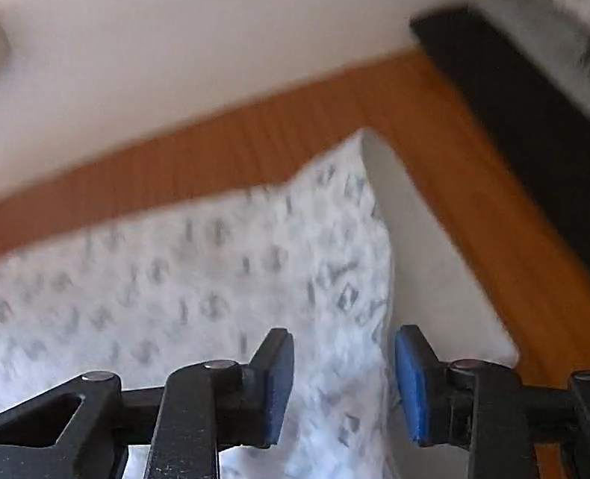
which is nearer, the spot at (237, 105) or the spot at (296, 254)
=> spot at (296, 254)
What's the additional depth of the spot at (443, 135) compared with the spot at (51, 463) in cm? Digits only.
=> 19.8
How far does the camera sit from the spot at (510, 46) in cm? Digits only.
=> 25.6
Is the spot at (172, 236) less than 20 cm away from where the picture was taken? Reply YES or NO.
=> NO.
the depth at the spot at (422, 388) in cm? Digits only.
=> 8.8
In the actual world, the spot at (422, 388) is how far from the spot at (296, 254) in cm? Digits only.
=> 12.9
